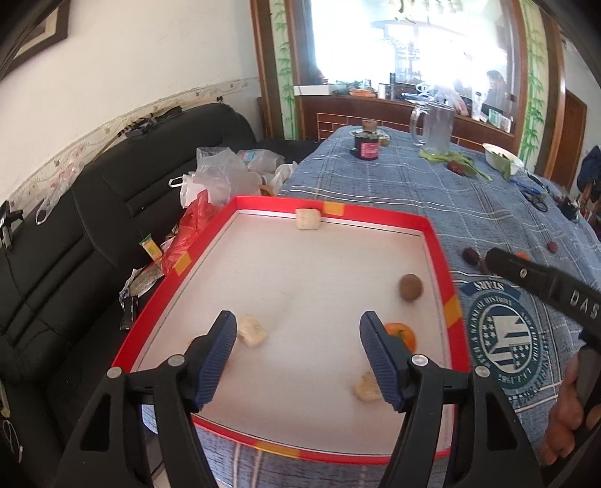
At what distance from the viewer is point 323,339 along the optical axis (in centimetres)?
17.3

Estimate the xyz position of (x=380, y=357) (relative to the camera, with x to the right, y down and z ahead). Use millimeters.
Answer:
(33, 41, 82)

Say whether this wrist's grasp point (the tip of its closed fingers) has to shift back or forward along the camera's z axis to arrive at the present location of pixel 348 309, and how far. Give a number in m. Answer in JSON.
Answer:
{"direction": "forward", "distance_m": 0.063}

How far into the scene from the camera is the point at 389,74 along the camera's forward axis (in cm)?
85.5

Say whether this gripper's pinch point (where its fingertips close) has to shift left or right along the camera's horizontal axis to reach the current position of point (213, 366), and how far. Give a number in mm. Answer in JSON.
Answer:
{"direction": "left", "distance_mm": 33}

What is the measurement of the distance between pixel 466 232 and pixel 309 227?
22.9 cm

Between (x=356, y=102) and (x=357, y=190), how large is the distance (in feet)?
2.92

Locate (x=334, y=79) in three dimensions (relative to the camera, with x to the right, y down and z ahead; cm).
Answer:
(21.7, -105.6, 109.7)

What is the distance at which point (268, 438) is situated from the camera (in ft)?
0.38

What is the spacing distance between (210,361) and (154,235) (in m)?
0.89

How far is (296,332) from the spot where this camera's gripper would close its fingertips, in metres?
0.06

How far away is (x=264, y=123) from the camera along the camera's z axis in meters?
1.42

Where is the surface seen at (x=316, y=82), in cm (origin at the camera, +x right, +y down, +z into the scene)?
(10.6, -99.8, 107.1)

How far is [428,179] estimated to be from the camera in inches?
15.35

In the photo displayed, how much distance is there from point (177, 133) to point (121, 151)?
276 millimetres

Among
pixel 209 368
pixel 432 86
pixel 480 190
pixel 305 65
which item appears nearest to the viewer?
pixel 209 368

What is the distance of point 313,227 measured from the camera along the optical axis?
27.5 cm

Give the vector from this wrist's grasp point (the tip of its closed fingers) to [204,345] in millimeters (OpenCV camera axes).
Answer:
(-37, 2, -48)

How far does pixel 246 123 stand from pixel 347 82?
25.08 inches

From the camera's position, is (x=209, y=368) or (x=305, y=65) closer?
(x=209, y=368)

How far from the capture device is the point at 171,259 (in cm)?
56.6

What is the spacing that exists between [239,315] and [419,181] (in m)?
0.39

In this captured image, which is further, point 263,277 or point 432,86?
point 432,86

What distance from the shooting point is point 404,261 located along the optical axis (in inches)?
9.27

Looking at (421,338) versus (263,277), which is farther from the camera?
(263,277)

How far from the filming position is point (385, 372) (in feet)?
0.25

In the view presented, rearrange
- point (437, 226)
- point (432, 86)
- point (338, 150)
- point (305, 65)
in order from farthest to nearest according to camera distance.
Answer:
point (305, 65)
point (432, 86)
point (338, 150)
point (437, 226)
